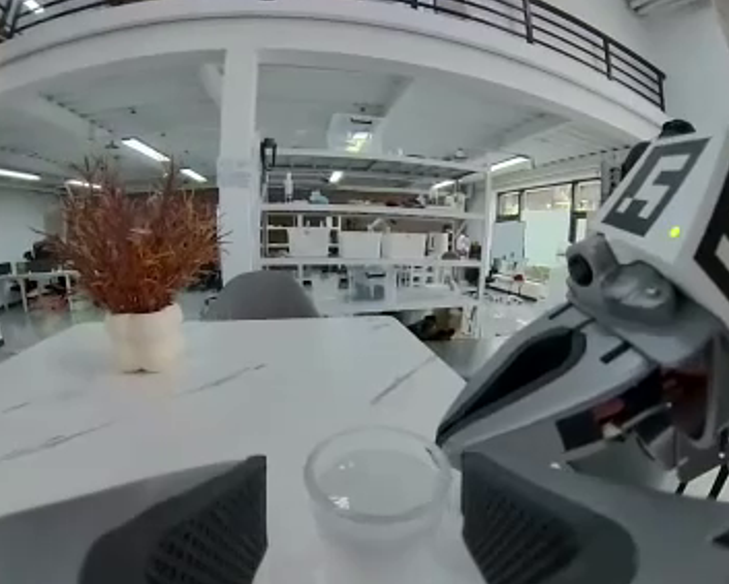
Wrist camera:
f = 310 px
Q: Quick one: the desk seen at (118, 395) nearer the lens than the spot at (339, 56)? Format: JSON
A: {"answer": true}
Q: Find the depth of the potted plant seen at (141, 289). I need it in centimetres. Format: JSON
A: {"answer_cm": 32}
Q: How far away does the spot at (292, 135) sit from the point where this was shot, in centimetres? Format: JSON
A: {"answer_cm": 439}
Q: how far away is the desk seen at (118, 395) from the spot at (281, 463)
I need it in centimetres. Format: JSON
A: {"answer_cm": 22}
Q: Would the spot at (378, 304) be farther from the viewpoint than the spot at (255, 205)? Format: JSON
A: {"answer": true}
